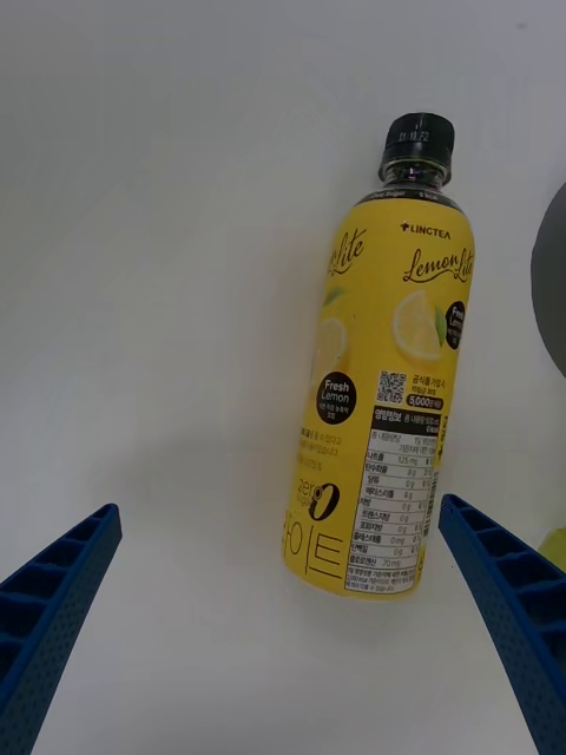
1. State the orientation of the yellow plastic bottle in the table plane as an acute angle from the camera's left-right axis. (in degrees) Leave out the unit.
80
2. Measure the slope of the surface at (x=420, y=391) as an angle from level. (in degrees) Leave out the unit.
1
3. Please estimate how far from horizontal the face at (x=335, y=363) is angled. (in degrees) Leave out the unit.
67
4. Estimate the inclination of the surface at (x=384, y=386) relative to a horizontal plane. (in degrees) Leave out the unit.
25
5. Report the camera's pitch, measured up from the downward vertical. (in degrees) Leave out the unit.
17
